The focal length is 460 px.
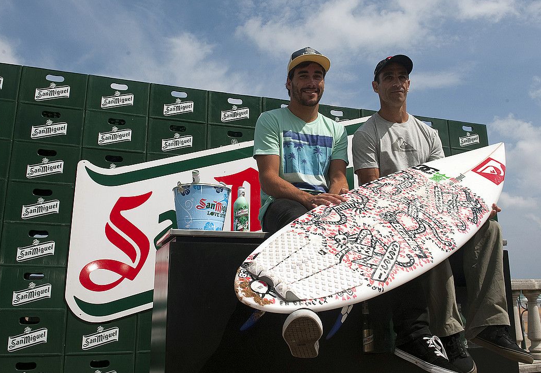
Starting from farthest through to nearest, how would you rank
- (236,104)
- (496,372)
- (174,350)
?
(236,104) → (496,372) → (174,350)

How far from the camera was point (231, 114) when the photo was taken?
371 cm

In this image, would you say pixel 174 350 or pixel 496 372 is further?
pixel 496 372

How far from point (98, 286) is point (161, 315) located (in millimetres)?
1618

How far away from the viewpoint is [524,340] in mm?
4477

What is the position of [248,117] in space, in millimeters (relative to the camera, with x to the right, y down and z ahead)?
(-179, -561, 3761)

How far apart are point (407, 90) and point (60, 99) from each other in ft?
7.82

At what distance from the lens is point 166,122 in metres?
3.49

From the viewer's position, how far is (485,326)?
67.0 inches

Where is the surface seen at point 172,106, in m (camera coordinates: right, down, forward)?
(-0.76, -0.62, 3.53)

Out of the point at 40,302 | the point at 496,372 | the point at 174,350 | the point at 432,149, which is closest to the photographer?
the point at 174,350

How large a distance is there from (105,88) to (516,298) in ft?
16.4

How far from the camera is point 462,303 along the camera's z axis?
2018mm

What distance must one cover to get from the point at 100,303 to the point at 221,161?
1.37 m

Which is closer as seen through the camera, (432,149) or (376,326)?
(376,326)

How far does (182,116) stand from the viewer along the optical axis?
11.7ft

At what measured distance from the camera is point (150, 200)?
11.1ft

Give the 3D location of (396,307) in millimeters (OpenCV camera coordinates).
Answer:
(486, 468, 1774)

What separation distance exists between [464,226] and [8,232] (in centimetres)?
273

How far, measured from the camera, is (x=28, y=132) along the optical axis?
312 centimetres

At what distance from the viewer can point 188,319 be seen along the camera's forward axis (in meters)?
1.58

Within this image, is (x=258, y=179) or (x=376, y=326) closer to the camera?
(x=376, y=326)

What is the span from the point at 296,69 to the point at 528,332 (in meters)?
3.85
